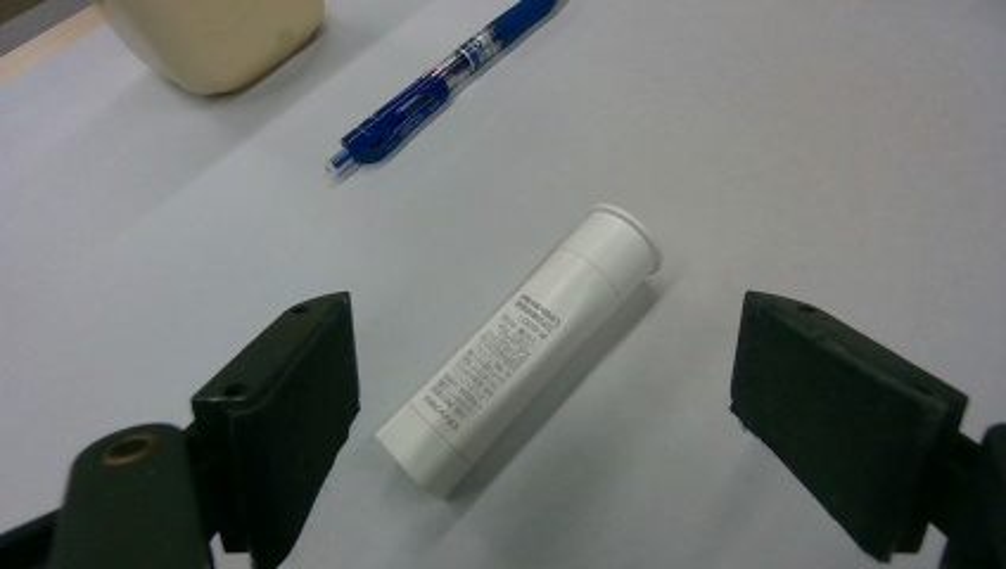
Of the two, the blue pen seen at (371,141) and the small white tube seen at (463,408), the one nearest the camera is the small white tube.
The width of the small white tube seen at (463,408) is 2.1 centimetres.
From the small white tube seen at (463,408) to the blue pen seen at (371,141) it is 12.4 centimetres.
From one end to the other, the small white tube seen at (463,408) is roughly 8.7 centimetres.
